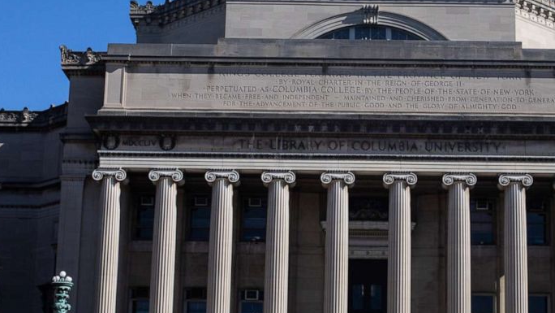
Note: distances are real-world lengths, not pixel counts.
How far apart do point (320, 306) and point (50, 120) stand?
50.3ft

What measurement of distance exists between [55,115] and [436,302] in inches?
758

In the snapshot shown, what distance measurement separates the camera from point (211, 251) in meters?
50.4

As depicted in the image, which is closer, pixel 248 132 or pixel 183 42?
pixel 248 132

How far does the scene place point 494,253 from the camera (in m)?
52.7

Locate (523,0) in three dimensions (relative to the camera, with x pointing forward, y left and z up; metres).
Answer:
(59.75, -11.29, 7.15)

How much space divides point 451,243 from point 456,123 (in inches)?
184

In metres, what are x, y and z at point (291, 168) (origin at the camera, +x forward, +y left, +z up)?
(50.74, -0.55, -0.47)

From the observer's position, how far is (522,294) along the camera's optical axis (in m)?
49.1

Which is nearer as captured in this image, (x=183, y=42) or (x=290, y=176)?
(x=290, y=176)

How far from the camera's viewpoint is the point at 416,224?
175 feet

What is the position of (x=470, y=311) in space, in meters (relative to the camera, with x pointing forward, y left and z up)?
(49.33, -7.34, -5.90)

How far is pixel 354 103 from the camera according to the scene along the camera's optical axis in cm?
5170

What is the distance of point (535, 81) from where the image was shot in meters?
51.8

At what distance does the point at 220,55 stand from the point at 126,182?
626 cm

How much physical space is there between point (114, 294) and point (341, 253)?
878cm

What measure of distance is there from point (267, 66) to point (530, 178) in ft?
37.1

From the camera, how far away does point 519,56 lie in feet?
172

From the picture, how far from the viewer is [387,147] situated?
51.0 meters

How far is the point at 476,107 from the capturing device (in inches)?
2025
